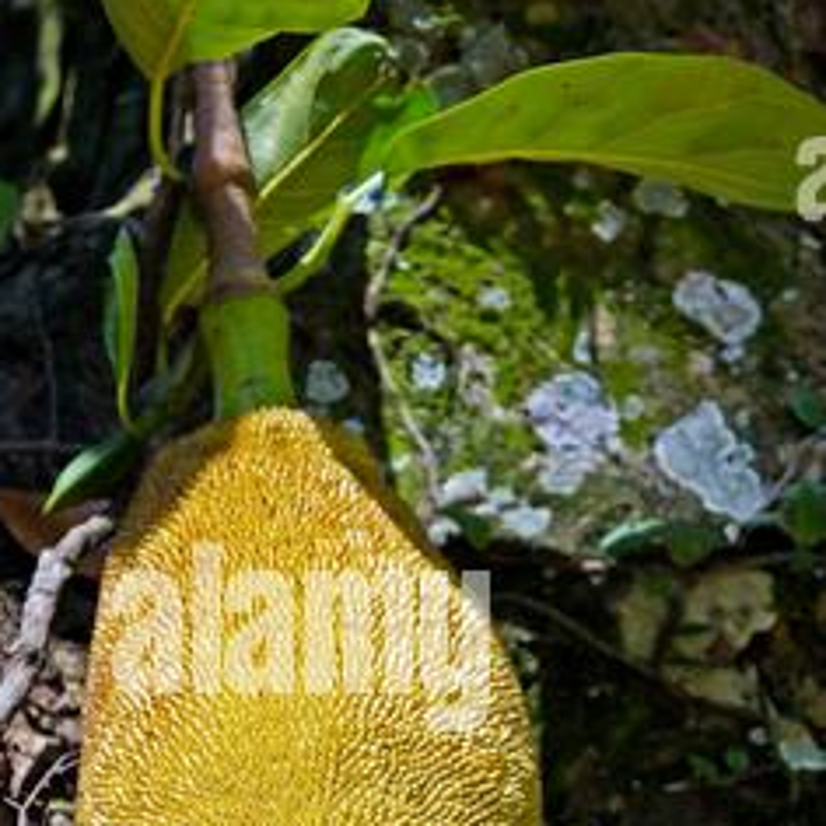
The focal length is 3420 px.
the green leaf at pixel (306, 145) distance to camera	1.3 meters.
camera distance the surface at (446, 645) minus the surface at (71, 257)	-0.3 meters.
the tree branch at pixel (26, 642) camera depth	1.3 meters.
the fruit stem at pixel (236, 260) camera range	1.3 meters.
